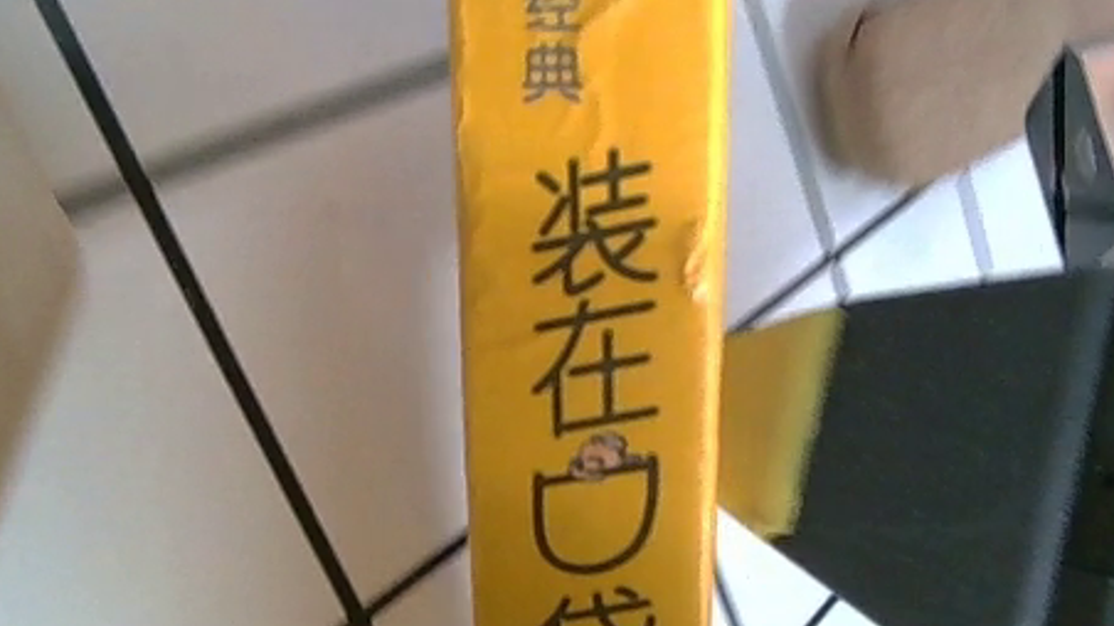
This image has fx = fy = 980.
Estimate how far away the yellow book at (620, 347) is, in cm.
5.3
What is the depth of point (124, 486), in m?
0.179
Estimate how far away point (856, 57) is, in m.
0.305
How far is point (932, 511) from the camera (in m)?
0.131
